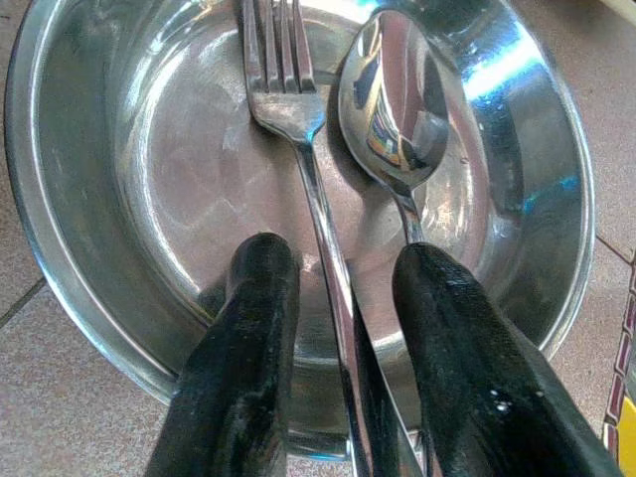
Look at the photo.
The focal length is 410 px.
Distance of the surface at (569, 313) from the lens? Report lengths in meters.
0.13 m
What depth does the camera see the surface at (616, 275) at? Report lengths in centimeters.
19 cm
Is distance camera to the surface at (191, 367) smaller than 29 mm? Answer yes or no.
No
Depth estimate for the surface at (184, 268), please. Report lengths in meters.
0.11 m
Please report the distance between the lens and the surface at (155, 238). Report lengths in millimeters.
108 mm
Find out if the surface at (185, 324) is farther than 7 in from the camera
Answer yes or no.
No
